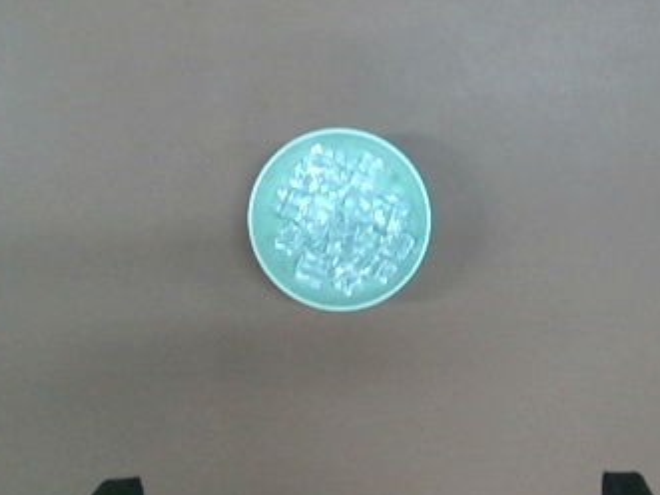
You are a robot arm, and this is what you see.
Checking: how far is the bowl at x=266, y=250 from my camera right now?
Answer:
The range from the camera to the bowl at x=266, y=250 is 596 millimetres.
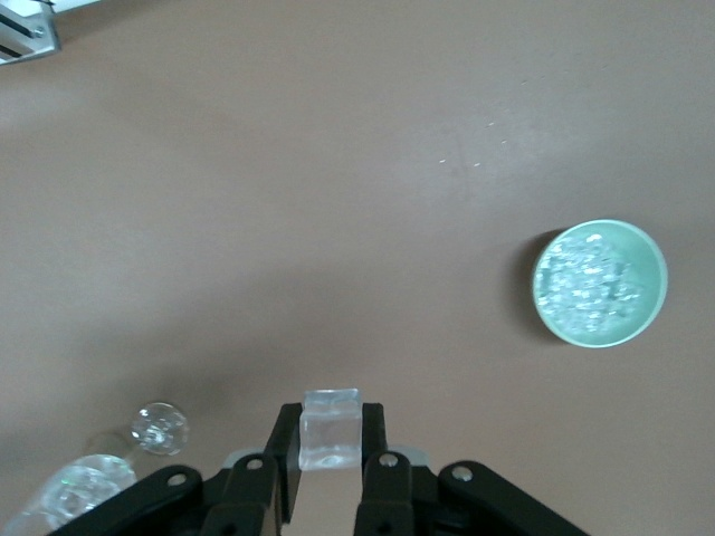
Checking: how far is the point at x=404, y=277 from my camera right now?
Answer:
The range from the camera to the point at x=404, y=277 is 505 millimetres.
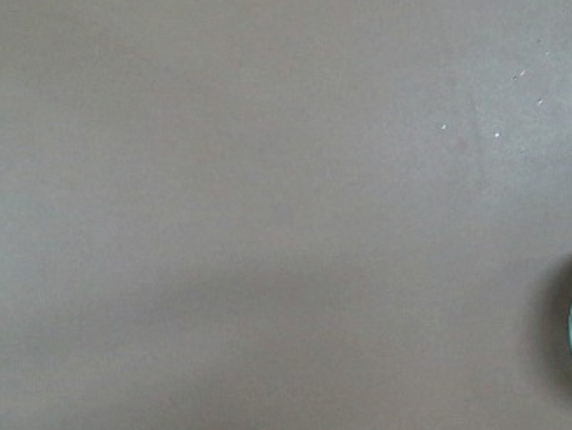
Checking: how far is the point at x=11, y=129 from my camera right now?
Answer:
The range from the camera to the point at x=11, y=129 is 534 millimetres.
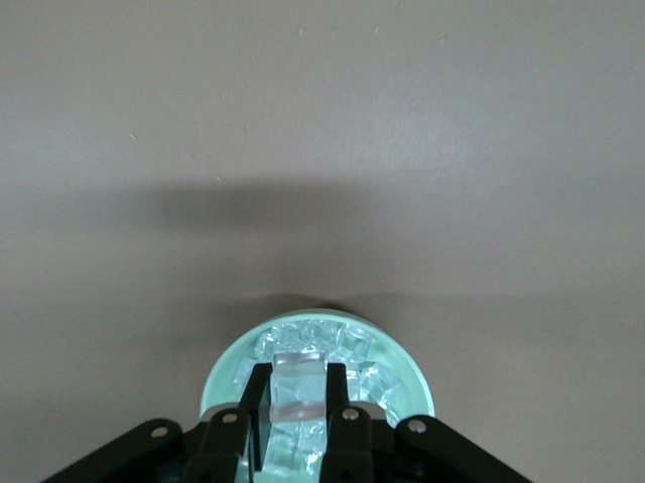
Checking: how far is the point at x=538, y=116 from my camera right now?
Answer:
The range from the camera to the point at x=538, y=116 is 239 millimetres.
